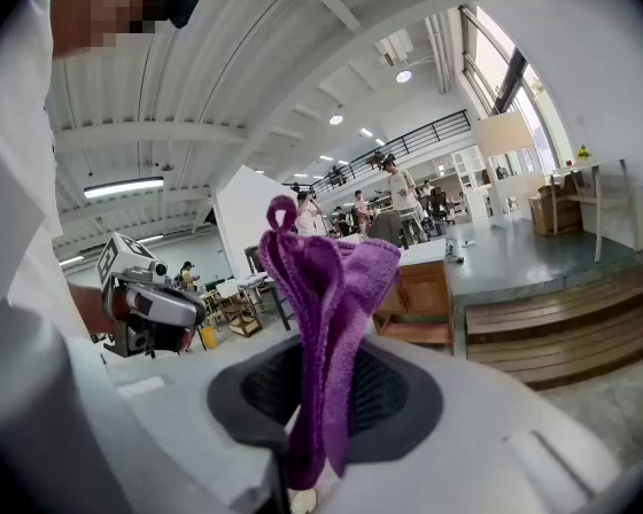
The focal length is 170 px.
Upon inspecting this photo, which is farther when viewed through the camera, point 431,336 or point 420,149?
point 420,149

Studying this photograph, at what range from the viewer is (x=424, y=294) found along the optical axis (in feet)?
3.419

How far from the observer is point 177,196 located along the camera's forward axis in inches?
114.22

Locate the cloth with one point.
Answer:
(323,333)

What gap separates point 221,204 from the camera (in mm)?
3279

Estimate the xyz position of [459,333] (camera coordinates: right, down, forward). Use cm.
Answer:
(117.4, 67.9, 118.7)

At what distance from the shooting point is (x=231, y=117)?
1777mm

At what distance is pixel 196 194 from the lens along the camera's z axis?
10.465 feet

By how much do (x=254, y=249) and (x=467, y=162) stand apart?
6.191 meters

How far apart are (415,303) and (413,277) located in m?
0.202

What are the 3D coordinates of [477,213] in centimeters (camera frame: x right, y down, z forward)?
(415.1, -108.7, 355.7)

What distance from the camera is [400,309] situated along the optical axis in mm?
1184

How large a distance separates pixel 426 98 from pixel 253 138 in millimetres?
7490

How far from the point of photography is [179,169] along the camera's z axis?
2.350 metres

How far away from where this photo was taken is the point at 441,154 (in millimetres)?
5127

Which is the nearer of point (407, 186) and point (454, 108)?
point (407, 186)

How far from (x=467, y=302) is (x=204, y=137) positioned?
135.00 inches

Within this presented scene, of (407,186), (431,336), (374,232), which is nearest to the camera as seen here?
(431,336)
